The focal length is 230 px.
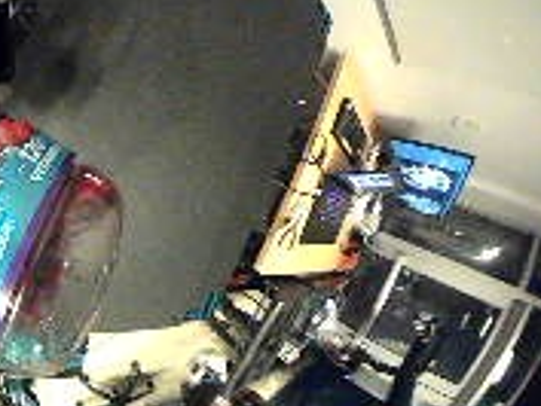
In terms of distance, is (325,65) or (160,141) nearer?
(160,141)

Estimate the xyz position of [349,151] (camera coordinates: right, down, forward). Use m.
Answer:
(0.292, -0.184, 0.827)

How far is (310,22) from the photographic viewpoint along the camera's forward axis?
0.463 m

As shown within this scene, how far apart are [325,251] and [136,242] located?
0.809 metres

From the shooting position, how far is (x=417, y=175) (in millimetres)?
1089

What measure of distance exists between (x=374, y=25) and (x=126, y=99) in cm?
67.9

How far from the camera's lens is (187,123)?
0.319 meters

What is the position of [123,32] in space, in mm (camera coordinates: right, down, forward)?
(-175, -212, 204)

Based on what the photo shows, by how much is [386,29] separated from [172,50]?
0.607 meters

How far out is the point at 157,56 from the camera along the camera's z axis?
25.0 cm

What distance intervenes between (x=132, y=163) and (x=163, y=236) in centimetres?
13.1

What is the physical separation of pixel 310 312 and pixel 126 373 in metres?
1.417

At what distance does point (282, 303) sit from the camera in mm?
728

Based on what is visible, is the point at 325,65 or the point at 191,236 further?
the point at 325,65

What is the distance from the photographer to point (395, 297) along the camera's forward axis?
2026 mm

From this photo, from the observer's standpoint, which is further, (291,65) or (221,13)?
(291,65)

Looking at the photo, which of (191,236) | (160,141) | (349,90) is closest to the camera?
(160,141)

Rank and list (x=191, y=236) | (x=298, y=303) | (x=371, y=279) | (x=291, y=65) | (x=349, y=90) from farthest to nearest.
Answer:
(x=371, y=279) > (x=298, y=303) > (x=349, y=90) > (x=291, y=65) > (x=191, y=236)

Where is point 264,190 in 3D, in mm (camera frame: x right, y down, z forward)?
(-12, -26, 510)

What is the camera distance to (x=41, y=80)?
155 mm

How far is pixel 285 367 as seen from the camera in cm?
127.6

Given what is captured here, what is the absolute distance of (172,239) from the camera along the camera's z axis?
0.363m

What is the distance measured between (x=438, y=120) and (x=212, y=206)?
0.963 m
